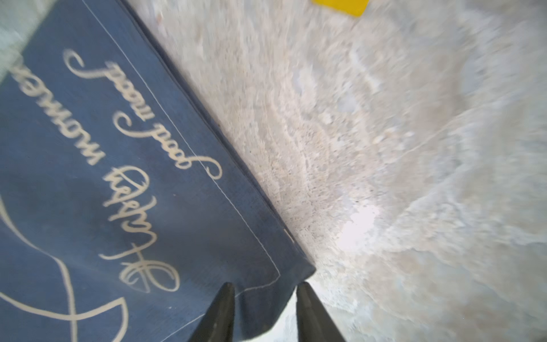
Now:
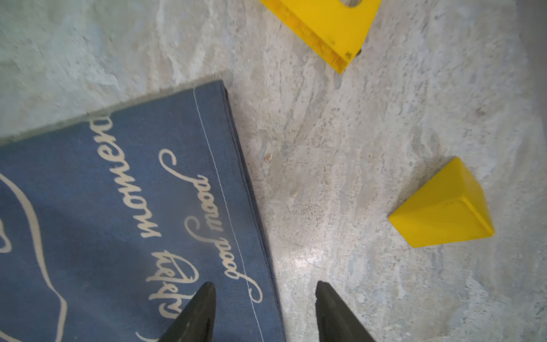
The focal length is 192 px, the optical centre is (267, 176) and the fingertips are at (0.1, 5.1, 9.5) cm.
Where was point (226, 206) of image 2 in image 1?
[147, 86]
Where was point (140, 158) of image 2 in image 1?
[55, 77]
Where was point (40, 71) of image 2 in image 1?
out of view
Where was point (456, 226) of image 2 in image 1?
out of view
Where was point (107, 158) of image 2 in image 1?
[32, 93]
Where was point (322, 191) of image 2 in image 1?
[225, 18]
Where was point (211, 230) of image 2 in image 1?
[144, 121]
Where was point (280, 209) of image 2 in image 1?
[194, 65]
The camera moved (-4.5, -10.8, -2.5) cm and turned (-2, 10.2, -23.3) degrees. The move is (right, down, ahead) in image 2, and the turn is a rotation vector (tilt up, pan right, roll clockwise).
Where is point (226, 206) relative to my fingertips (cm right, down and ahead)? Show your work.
In image 1: (147, 86)
Lens distortion: small
With the camera's turn undone = (147, 86) rotated by (2, -10.2, 23.3) degrees = (147, 12)
Shift in y = 12 - 206 = -194 px
Pixels from centre = 12 - 176 = -164 px
Depth = (focal length * move down - pixels from centre * move ahead) / shift = (192 * (-10.8) - (-164) * (-2.5)) / (-194) = (-2073.6 - 410) / (-194) = -2483.6 / (-194) = 12.8 cm
Right of the camera: about -2.7 cm
Down from the camera: about 1.8 cm
Offset = (right, down, depth) - fingertips = (-2.7, 1.8, 12.8) - (0.1, 5.1, 9.5) = (-2.8, -3.3, 3.3) cm
Between the fingers? no
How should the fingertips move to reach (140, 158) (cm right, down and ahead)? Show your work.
In image 1: (55, 77)
Lens distortion: small
With the camera's turn undone = (55, 77) rotated by (2, -10.2, 23.3) degrees = (33, -62)
Shift in y = -62 - 158 = -220 px
Pixels from centre = -62 - 176 = -238 px
Depth = (focal length * move down - pixels from centre * move ahead) / shift = (192 * (-10.8) - (-238) * (-2.5)) / (-220) = (-2073.6 - 595) / (-220) = -2668.6 / (-220) = 12.1 cm
Right of the camera = (x - centre x) * depth / focal length = (140 - 267) * 12.1 / 192 = -8.0 cm
Down from the camera = (y - centre y) * depth / focal length = (158 - 176) * 12.1 / 192 = -1.1 cm
Offset = (right, down, depth) - fingertips = (-8.0, -1.1, 12.1) - (0.1, 5.1, 9.5) = (-8.1, -6.2, 2.6) cm
Between the fingers? no
